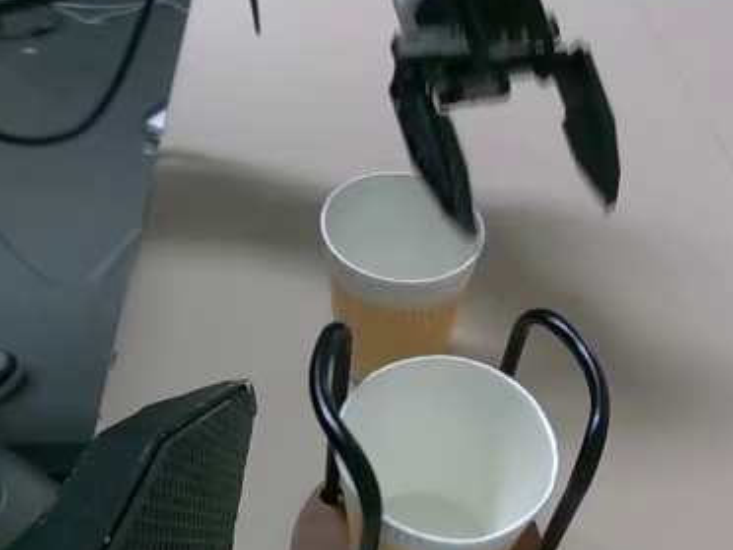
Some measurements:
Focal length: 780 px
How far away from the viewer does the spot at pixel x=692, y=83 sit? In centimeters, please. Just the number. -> 62.5
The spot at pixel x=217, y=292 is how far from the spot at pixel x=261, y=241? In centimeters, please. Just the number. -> 4.6
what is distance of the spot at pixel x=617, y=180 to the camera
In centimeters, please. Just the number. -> 33.5
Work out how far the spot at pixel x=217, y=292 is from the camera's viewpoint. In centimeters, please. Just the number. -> 41.8
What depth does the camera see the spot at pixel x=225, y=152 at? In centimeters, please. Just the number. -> 50.5
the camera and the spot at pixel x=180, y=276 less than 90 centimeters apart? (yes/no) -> yes
